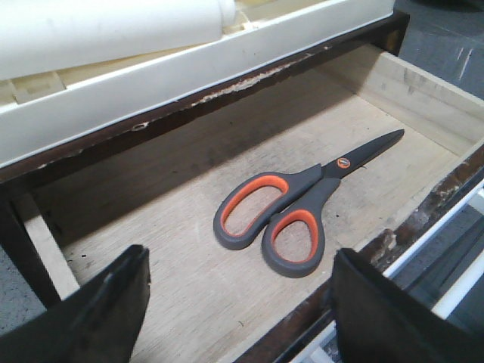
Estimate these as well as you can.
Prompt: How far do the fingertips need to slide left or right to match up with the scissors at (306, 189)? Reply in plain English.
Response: Relative to the jaws, the side-to-side position of the scissors at (306, 189) is 5.1 cm right.

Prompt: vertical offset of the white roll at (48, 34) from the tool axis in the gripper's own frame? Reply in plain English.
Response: For the arm to point straight at the white roll at (48, 34), its up/down shift in the tool frame is 6.8 cm up.

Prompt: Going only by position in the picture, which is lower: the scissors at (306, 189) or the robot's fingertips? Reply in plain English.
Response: The robot's fingertips are lower in the picture.

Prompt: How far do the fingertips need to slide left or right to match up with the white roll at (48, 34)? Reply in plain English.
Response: Relative to the jaws, the side-to-side position of the white roll at (48, 34) is 8.0 cm left.

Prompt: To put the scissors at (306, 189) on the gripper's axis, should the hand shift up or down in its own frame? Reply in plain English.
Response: For pointing at the scissors at (306, 189), the required vertical shift in the gripper's own frame is down.

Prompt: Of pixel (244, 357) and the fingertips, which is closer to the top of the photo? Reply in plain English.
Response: The fingertips are nearer the top of the photo than pixel (244, 357).

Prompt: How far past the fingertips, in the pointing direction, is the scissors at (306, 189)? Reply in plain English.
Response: The approach-axis offset between the TCP and the scissors at (306, 189) is 16.0 cm.

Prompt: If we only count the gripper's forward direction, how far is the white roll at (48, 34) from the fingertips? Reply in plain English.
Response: In the pointing direction, the distance still to close between the jaws and the white roll at (48, 34) is 7.0 cm.

